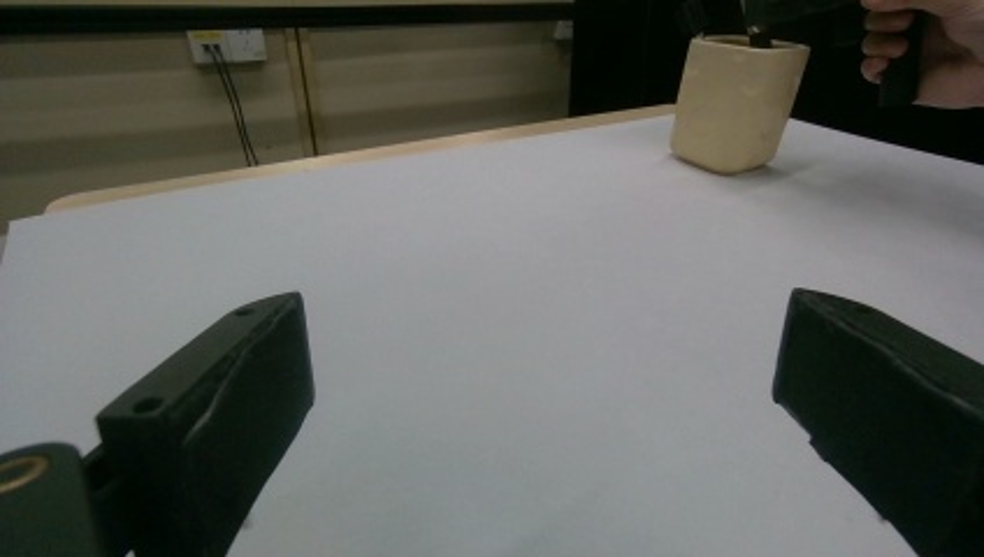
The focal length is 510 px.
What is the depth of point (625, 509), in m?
0.179
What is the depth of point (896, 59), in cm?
39.1
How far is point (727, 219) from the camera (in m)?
0.386
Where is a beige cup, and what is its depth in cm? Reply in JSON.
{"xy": [739, 84], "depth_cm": 42.2}
